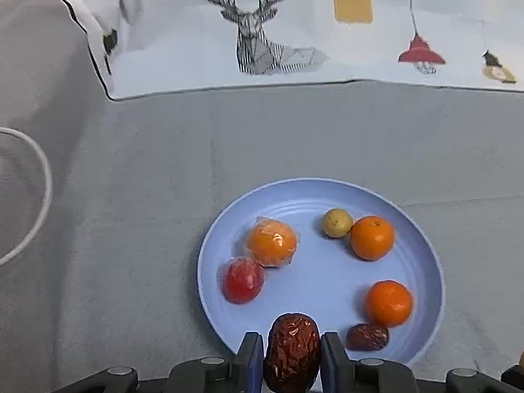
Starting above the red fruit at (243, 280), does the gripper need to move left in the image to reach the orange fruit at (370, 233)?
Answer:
No
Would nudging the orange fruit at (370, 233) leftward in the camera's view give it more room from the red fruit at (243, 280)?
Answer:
No
